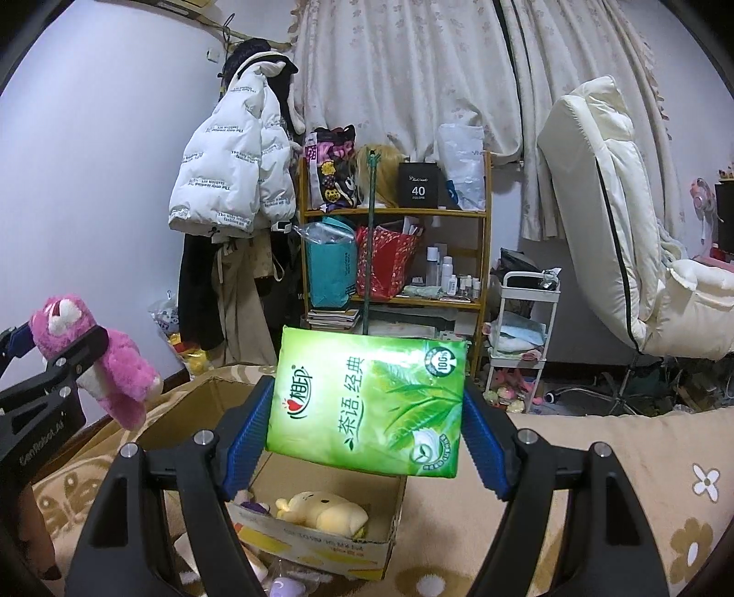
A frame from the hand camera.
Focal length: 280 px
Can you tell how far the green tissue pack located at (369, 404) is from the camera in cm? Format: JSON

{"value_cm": 9.5}

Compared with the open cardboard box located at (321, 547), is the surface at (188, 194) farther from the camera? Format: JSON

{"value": true}

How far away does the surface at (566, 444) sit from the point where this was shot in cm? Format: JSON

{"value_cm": 31.1}

